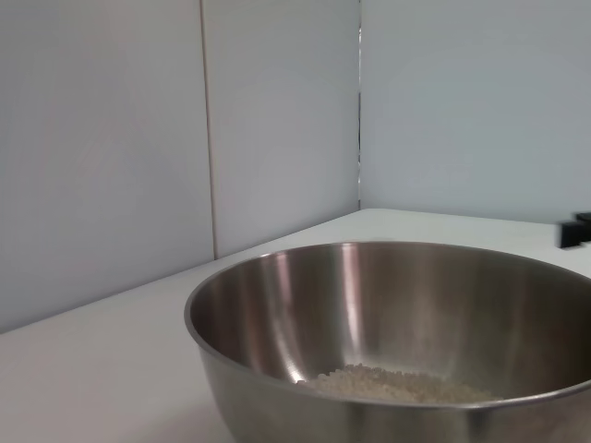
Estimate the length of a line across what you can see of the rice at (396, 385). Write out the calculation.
Actual span: about 11.4 cm
Edges: (318, 377), (500, 397)
Span in pixels = sqrt((500 - 318)^2 + (397 - 377)^2) = 183 px
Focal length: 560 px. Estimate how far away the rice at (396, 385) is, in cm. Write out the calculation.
Depth = focal length * actual span / span in pixels = 560 * 11.4 / 183 = 34.9 cm
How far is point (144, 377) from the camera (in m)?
0.41
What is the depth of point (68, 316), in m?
0.53
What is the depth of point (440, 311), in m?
0.38
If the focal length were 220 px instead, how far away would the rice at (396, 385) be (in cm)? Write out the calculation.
Depth = focal length * actual span / span in pixels = 220 * 11.4 / 183 = 13.7 cm
